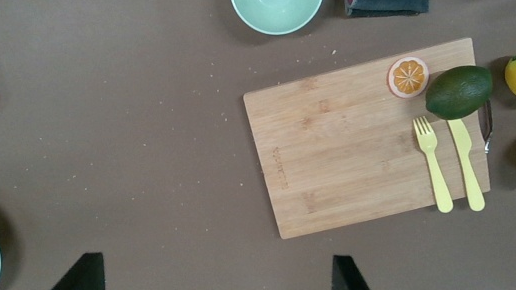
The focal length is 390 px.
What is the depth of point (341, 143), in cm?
57.2
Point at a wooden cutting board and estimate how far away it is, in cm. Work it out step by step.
Position in the image: (343, 162)
Edge pixels: (356, 65), (392, 213)
Apparent size = √((392 - 356)² + (213 - 65)²) = 152 px
True size ≈ 23.6 cm
Distance = focal length · true size / apparent size = 390 · 23.6 / 152 = 60.6 cm
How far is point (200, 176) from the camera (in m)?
0.603
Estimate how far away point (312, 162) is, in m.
0.579
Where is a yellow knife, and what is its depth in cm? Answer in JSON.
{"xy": [459, 131], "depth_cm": 56.0}
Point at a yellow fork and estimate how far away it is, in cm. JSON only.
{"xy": [426, 136], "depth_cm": 55.6}
